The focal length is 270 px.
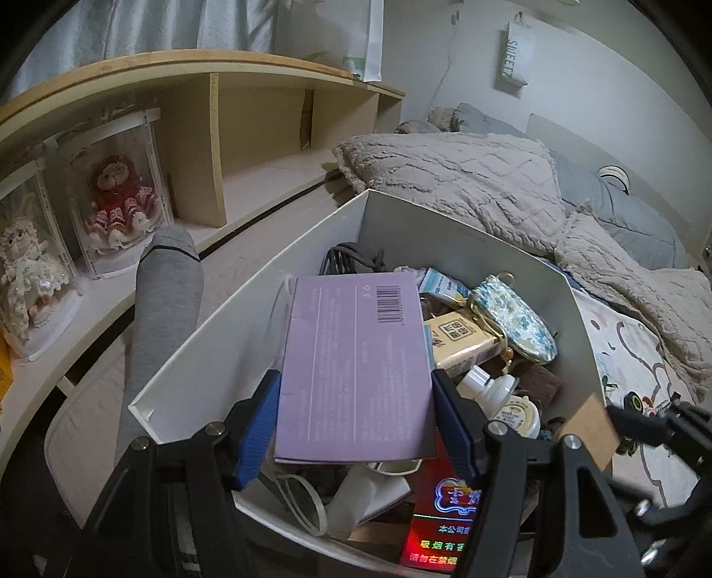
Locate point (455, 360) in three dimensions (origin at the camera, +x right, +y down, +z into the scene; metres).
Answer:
(0.076, 0.041, 0.189)

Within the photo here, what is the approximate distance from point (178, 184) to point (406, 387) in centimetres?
46.1

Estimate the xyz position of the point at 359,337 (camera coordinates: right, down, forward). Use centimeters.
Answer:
(0.3, 1.4, 12.0)

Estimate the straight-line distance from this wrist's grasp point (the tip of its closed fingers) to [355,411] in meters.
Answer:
0.030

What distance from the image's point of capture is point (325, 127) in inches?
33.09

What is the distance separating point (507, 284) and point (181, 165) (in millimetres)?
493

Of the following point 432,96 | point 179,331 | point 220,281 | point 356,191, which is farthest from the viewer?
point 432,96

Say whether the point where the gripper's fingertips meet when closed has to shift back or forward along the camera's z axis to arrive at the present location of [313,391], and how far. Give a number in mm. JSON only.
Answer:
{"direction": "back", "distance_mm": 25}

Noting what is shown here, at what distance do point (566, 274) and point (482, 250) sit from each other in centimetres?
37.4

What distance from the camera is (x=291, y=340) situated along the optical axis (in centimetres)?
12.1

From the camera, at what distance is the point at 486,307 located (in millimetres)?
226

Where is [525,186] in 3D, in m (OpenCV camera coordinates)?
(0.447, -0.309, 0.556)

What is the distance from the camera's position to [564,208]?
61.2 centimetres

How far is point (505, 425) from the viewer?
70 millimetres

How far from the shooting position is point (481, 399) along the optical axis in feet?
0.567

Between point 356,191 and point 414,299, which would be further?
point 356,191

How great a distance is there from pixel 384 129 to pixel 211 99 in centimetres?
102.2

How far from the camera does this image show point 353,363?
113 millimetres

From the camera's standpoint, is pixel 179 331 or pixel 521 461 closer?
pixel 521 461

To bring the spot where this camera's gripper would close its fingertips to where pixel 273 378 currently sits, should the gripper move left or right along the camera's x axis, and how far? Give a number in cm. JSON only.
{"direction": "left", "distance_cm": 3.2}

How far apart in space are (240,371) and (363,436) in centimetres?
11.1

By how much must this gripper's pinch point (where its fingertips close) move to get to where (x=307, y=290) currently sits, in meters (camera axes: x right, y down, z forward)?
(-0.023, -0.042, 0.008)

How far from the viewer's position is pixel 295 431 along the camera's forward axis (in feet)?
0.314

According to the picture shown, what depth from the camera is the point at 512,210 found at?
528mm

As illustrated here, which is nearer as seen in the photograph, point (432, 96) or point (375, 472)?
point (375, 472)

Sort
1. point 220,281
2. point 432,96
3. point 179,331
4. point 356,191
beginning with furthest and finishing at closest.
point 432,96, point 356,191, point 220,281, point 179,331

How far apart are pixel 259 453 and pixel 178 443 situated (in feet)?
0.092
